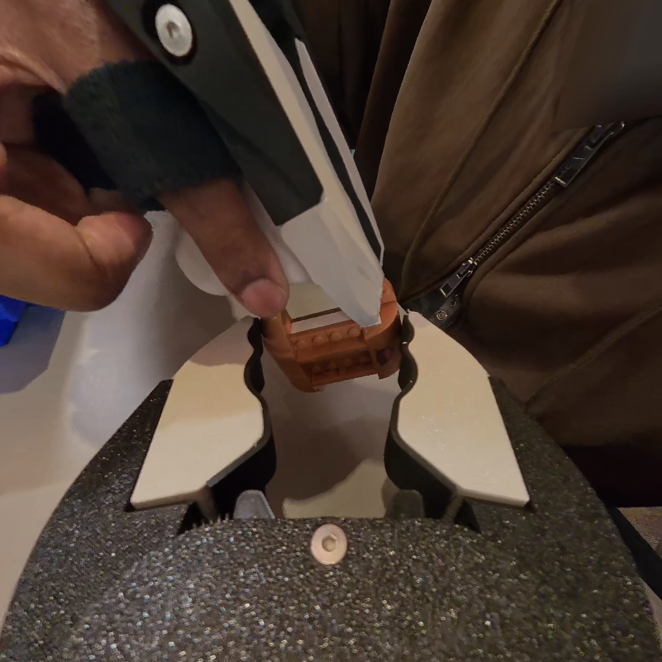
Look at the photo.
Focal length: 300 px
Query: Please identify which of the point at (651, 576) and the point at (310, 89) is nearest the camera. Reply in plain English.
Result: The point at (310, 89) is nearer the lens.
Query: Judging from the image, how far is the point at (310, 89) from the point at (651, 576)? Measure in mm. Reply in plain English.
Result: That's roughly 423 mm.
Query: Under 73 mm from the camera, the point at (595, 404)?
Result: No
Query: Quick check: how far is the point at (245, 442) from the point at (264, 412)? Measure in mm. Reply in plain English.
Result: 10 mm
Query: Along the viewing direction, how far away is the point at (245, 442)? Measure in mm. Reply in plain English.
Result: Estimated at 71 mm.
